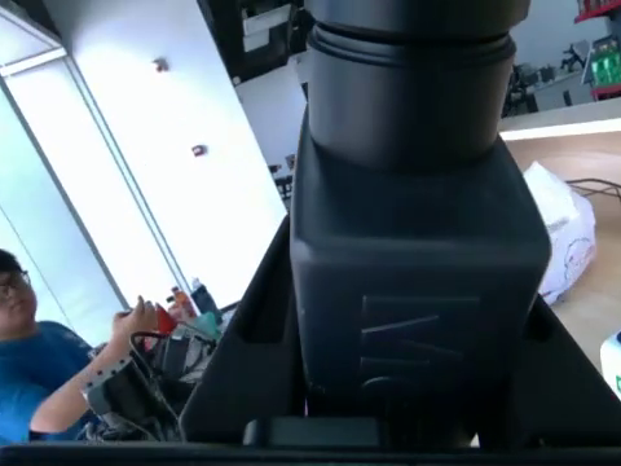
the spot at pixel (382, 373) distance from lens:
7.2 cm
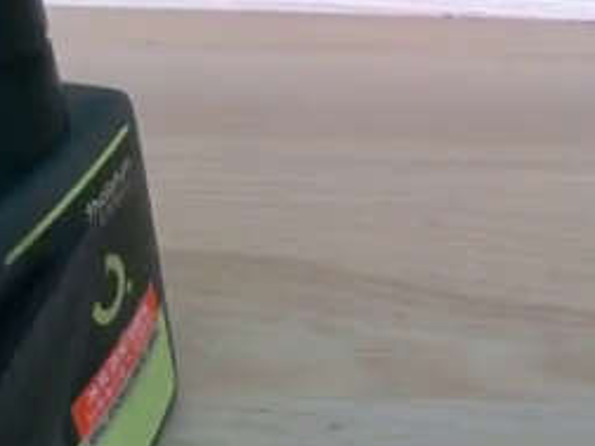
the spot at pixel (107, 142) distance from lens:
15.3 cm
